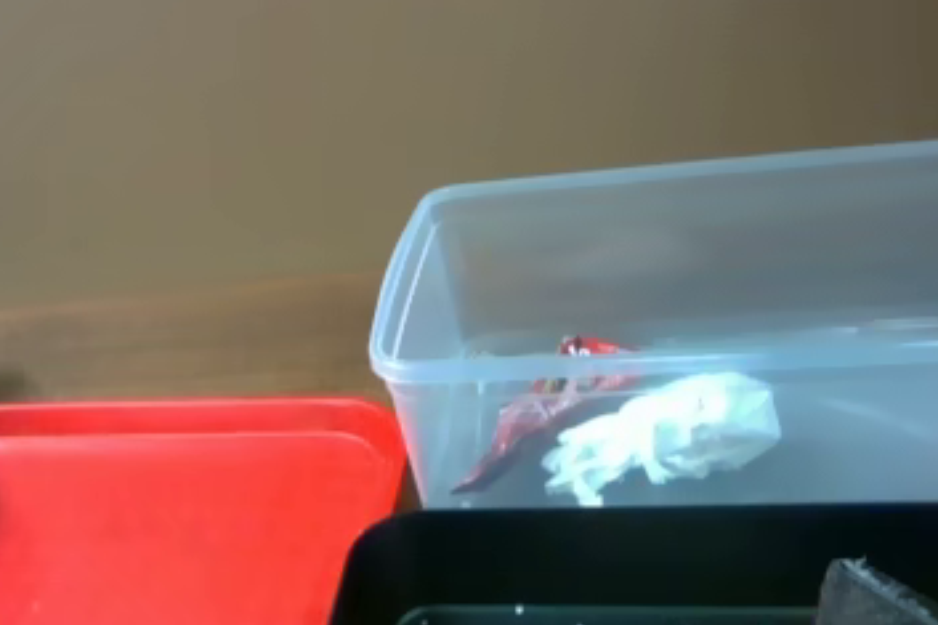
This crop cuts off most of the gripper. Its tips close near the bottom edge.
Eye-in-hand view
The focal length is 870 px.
How far forward must the end effector still travel before its fingertips draw level with the red tray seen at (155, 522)? Reply in plain English.
Answer: The along-axis distance from the fingertips to the red tray works out to 0.251 m.
For alignment with the red tray, what lateral step should the arm take? Reply in plain English.
Answer: To line the gripper up with the red tray, it needs to move 0.117 m to the left.
